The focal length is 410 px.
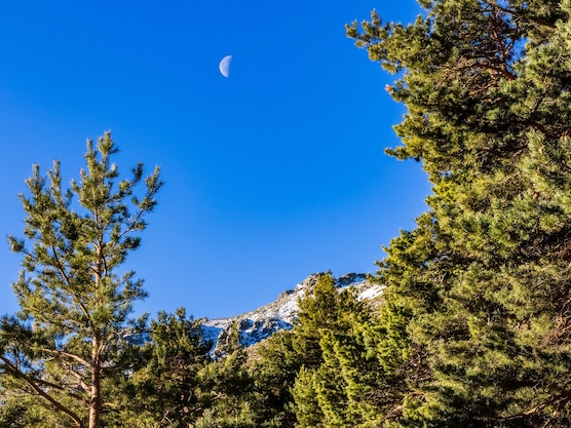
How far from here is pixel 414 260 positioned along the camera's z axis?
13.0 metres

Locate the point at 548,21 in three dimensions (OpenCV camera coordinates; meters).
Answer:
(6.74, -4.94, 10.44)

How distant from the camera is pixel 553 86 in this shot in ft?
27.2

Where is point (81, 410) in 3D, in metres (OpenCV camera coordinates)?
(-6.06, 5.84, 12.46)

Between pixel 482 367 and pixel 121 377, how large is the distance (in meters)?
8.42

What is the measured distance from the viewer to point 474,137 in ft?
31.7

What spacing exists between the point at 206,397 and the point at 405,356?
8.62m

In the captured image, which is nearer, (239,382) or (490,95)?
(490,95)

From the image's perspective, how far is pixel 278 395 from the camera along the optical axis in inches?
1187

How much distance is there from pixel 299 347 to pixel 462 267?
22.2 m

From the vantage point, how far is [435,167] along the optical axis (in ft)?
39.7

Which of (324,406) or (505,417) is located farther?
(324,406)

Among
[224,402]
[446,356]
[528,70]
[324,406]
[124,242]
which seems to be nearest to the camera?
[528,70]

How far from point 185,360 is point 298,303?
12.2 m

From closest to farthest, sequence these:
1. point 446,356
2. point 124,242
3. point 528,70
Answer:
point 528,70 < point 446,356 < point 124,242

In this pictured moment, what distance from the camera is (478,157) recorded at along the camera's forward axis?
991 cm

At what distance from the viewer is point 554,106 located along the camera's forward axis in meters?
8.49

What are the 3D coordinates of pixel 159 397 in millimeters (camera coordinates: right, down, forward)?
(-3278, 4800, 10890)

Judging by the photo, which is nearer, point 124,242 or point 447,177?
point 124,242

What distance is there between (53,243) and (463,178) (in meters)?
11.6

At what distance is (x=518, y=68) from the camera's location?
940cm

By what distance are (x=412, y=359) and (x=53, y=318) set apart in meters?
13.0

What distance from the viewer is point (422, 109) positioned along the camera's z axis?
34.5 ft
